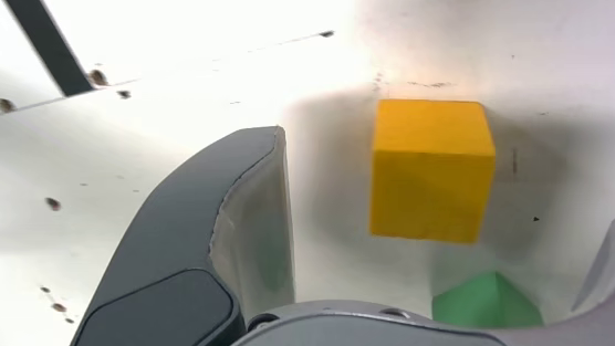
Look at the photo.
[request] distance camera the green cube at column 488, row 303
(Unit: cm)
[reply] 20.9 cm.
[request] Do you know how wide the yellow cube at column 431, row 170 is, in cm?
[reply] 3.9 cm.
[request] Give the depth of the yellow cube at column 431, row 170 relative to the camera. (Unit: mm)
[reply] 143 mm.
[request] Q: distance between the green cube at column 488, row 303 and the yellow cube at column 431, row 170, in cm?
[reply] 10.5 cm.
